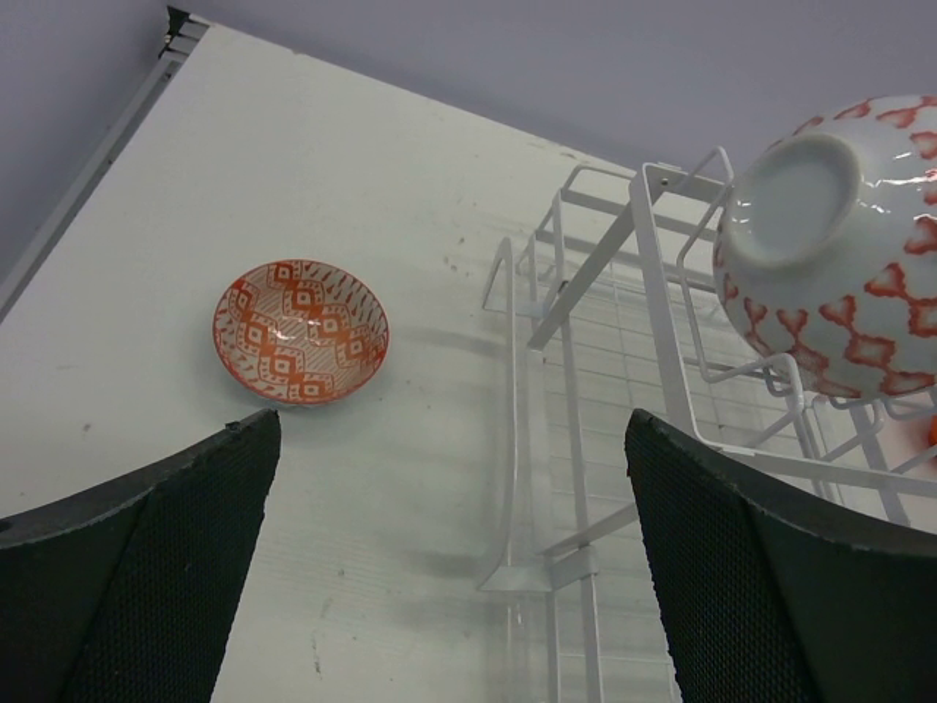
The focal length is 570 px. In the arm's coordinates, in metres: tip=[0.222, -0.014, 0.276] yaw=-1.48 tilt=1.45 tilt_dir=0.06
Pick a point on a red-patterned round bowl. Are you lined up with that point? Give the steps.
Red-patterned round bowl: pixel (300, 328)
Spot straight below the gripper: (337, 624)
Gap right in the picture ≈ -0.057 m
Gap up in the picture ≈ 0.203 m
Picture right, in the arm's axes = (cos(yaw), sin(yaw)) = (cos(-1.48), sin(-1.48)) = (0.091, -0.996)
Picture up, in the arm's axes = (-sin(yaw), cos(yaw)) = (0.996, 0.091)
Move = gap right · picture right + gap up · picture up = -0.057 · (0.091, -0.996) + 0.203 · (0.996, 0.091) = (0.197, 0.075) m
New position = tip + move = (0.222, -0.014) + (0.197, 0.075) = (0.419, 0.061) m
Length of the move = √(0.197² + 0.075²) = 0.211 m
Lined up (within 0.02 m)? 0.211 ≥ 0.02, so no
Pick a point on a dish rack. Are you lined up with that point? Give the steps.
Dish rack: pixel (617, 325)
Spot straight below the gripper: (337, 624)
Gap right in the picture ≈ 0.231 m
Gap up in the picture ≈ 0.276 m
Picture right, in the arm's axes = (cos(yaw), sin(yaw)) = (cos(-1.48), sin(-1.48)) = (0.091, -0.996)
Picture up, in the arm's axes = (-sin(yaw), cos(yaw)) = (0.996, 0.091)
Move = gap right · picture right + gap up · picture up = 0.231 · (0.091, -0.996) + 0.276 · (0.996, 0.091) = (0.296, -0.205) m
New position = tip + move = (0.222, -0.014) + (0.296, -0.205) = (0.518, -0.219) m
Length of the move = √(0.296² + (-0.205)²) = 0.360 m
Lined up (within 0.02 m)? 0.360 ≥ 0.02, so no
